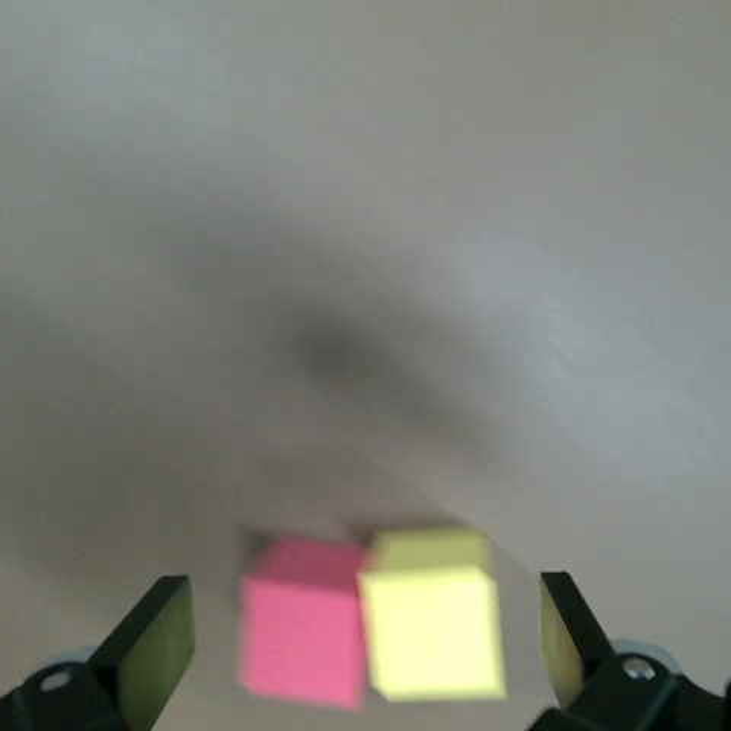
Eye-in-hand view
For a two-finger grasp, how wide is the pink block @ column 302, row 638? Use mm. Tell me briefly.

The real-world width of the pink block @ column 302, row 638 is close to 61 mm.

